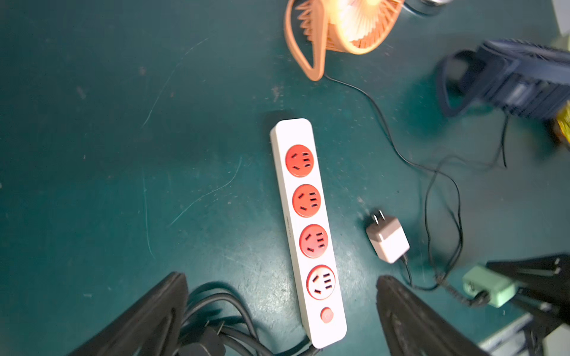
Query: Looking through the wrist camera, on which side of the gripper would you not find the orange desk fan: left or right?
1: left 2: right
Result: 1
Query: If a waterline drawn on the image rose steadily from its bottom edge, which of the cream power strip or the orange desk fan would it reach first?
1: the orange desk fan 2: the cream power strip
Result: 2
